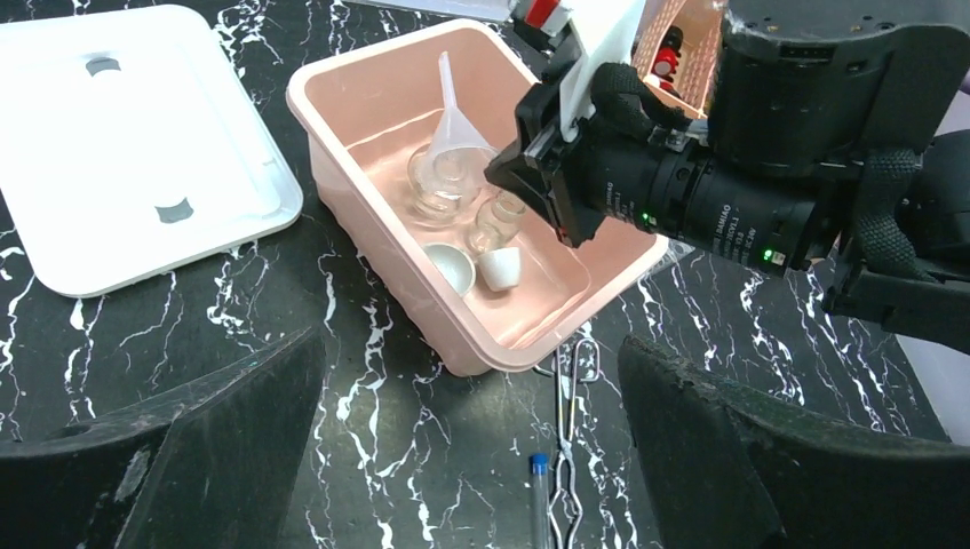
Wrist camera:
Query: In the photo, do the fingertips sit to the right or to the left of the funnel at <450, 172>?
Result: Right.
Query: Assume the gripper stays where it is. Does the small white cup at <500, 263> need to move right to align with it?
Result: No.
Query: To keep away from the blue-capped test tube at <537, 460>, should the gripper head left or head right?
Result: Left.
